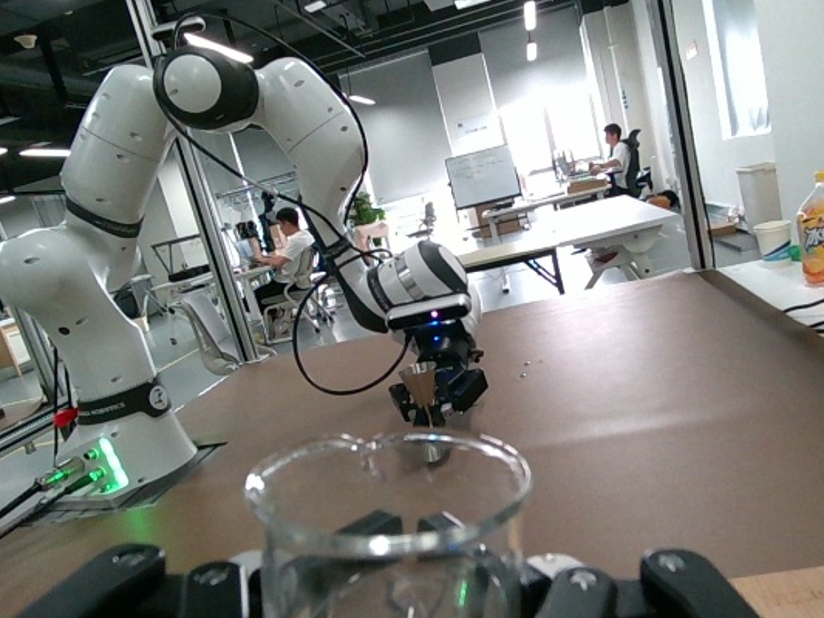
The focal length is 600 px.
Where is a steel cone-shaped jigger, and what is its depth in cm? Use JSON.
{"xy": [416, 376], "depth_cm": 73.3}
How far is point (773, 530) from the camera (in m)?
0.475
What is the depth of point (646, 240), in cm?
246.1
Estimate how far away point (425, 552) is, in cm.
10.5
